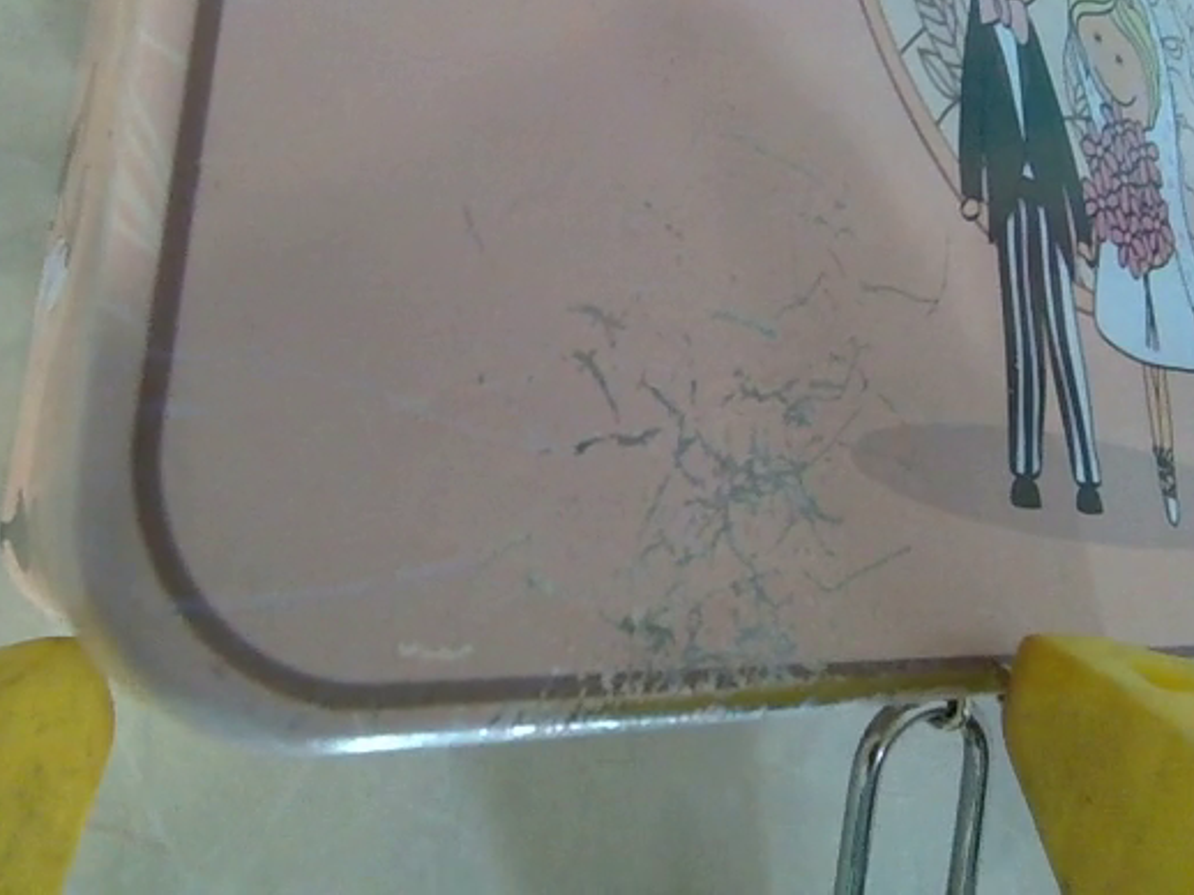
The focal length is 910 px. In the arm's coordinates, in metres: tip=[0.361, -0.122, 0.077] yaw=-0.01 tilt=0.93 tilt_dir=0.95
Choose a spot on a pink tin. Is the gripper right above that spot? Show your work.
Pink tin: at (517, 250)
Where the gripper would land: (554, 687)
Error right in the picture ~ -0.017 m
Error up in the picture ~ 0.039 m
Picture right, in the arm's axes = (cos(yaw), sin(yaw)) = (cos(-0.01), sin(-0.01)) = (1.000, -0.010)
Picture up, in the arm's axes = (-sin(yaw), cos(yaw)) = (0.010, 1.000)
Move = error right * picture right + error up * picture up = -0.017 * (1.000, -0.010) + 0.039 * (0.010, 1.000) = (-0.017, 0.039) m
New position = tip + move = (0.361, -0.122) + (-0.017, 0.039) = (0.344, -0.083) m
Length of the move = sqrt((-0.017)**2 + 0.039**2) = 0.043 m
Lined up (within 0.02 m)? 0.043 >= 0.02, so no
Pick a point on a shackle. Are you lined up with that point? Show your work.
Shackle: at (911, 803)
Where the gripper would land: (554, 687)
Error right in the picture ~ 0.147 m
Error up in the picture ~ -0.039 m
Picture right, in the arm's axes = (cos(yaw), sin(yaw)) = (cos(-0.01), sin(-0.01)) = (1.000, -0.010)
Picture up, in the arm's axes = (-sin(yaw), cos(yaw)) = (0.010, 1.000)
Move = error right * picture right + error up * picture up = 0.147 * (1.000, -0.010) + (-0.039) * (0.010, 1.000) = (0.147, -0.040) m
New position = tip + move = (0.361, -0.122) + (0.147, -0.040) = (0.508, -0.162) m
Length of the move = sqrt(0.147**2 + (-0.040)**2) = 0.152 m
Lined up (within 0.02 m)? 0.152 >= 0.02, so no
